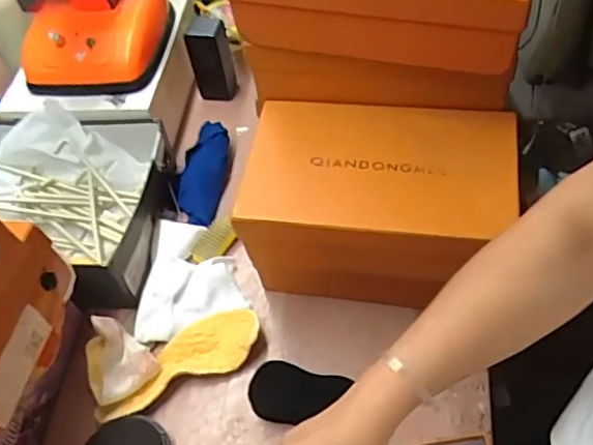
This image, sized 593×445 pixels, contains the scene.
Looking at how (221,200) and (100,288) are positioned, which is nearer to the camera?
(100,288)

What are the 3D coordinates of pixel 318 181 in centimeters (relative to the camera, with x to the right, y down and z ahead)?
(2.3, -4.3, 61.4)

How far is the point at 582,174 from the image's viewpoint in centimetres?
40.3

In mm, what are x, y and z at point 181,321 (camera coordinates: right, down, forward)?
(-142, 123, 728)

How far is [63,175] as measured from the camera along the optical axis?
85.2 centimetres

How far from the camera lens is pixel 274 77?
655 mm

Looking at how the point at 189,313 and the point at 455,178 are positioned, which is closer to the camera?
the point at 455,178

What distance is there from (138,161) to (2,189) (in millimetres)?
185

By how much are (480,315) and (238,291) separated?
0.398 metres

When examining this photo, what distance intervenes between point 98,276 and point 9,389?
189 mm

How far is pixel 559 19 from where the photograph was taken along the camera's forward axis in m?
1.028

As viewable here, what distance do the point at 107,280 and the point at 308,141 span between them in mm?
297

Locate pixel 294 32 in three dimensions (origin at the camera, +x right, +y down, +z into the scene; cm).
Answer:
(-0.2, -19.3, 58.8)

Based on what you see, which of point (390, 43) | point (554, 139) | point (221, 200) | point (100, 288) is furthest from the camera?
point (554, 139)

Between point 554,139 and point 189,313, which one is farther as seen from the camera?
point 554,139

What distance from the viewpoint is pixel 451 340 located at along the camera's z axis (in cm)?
41.7

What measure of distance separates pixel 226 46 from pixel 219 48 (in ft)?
0.044

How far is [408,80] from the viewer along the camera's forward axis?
605 mm

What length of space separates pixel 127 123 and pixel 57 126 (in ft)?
0.324

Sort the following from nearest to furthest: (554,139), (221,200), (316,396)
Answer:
(316,396) < (221,200) < (554,139)

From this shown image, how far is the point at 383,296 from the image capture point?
0.695 metres

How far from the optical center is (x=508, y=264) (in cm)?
40.7

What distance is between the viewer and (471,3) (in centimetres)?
49.7
